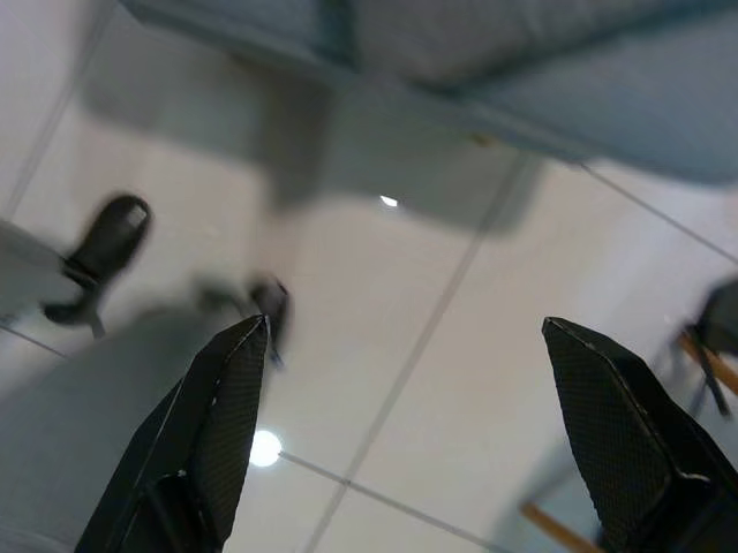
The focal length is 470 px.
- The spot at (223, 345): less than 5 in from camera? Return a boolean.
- true
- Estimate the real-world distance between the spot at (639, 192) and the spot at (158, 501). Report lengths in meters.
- approx. 0.715 m
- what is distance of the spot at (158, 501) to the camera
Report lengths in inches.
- approx. 2.6 in
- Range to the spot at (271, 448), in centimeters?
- approx. 64.0 cm
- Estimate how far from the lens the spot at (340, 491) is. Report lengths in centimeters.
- approx. 66.2 cm
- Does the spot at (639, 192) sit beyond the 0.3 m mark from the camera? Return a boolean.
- true
